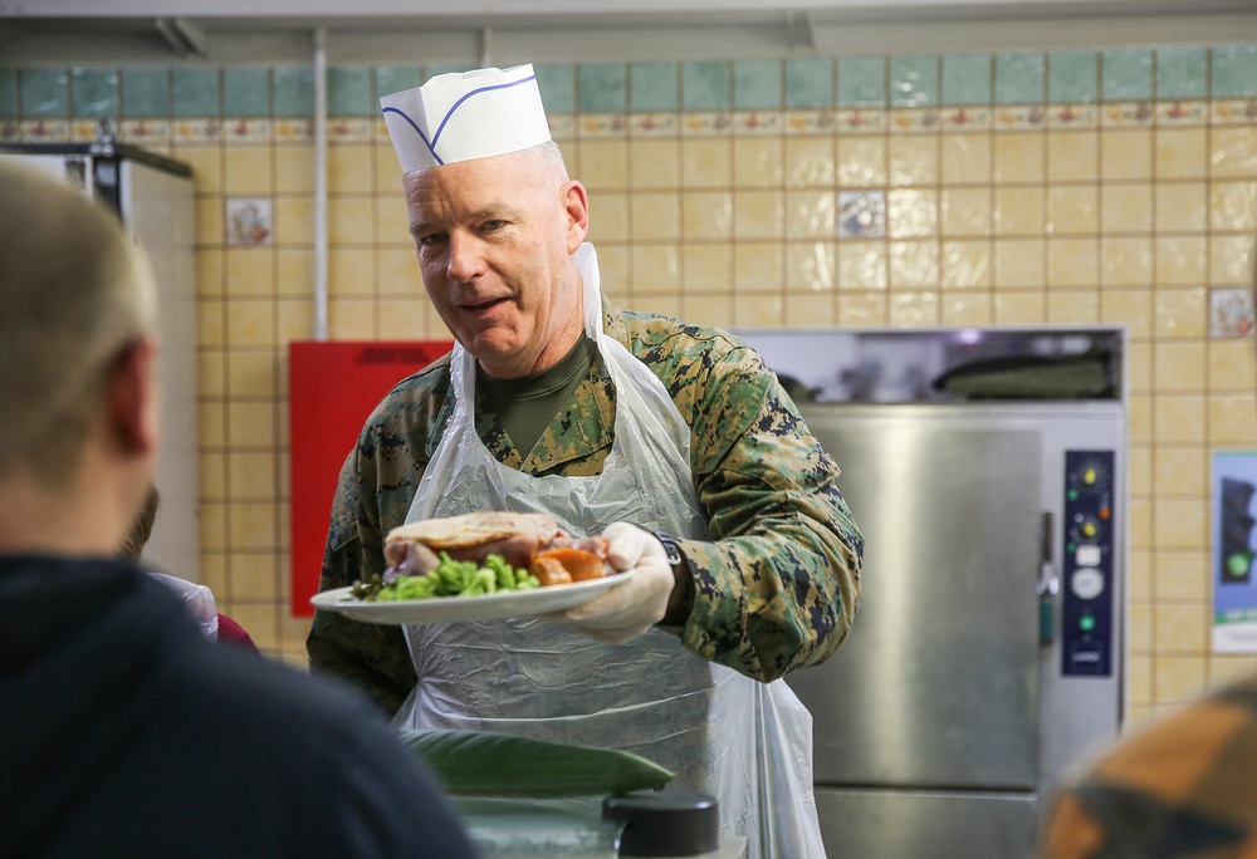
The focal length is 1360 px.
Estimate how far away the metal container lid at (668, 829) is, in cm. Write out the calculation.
Endpoints: (602, 815), (719, 815)
Actual size ≈ 10.6 cm
Apparent size = 719 − 602 = 117 px
Depth = focal length × actual size ÷ apparent size = 1360 × 10.6 ÷ 117 = 123.2 cm
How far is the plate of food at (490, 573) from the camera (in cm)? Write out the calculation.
Endpoints: (322, 591), (625, 581)
Actual size ≈ 32.1 cm
Apparent size = √((625 − 322)² + (591 − 581)²) = 303 px
Depth = focal length × actual size ÷ apparent size = 1360 × 32.1 ÷ 303 = 144.1 cm
